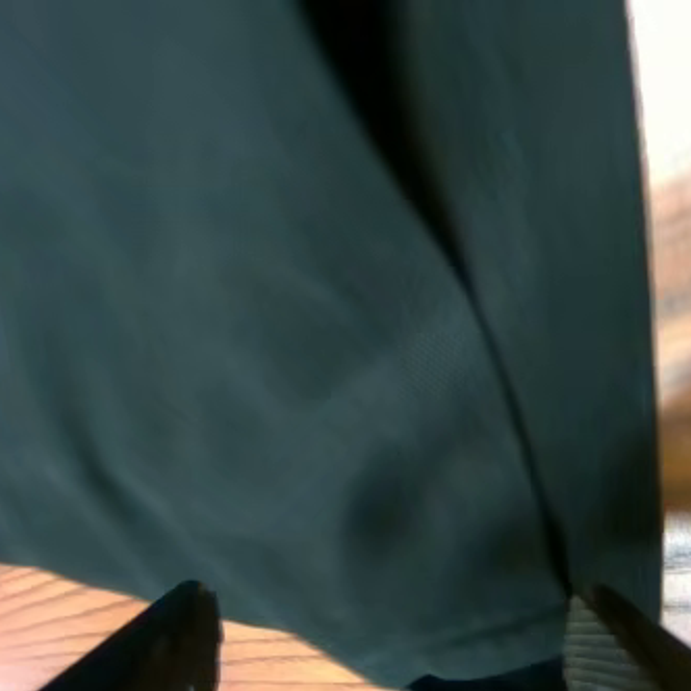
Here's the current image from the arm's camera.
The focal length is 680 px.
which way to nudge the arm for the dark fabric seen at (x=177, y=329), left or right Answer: left
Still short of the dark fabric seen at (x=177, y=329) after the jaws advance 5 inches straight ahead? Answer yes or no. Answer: no
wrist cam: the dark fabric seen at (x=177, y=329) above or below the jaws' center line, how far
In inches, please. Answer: 0.9 inches up
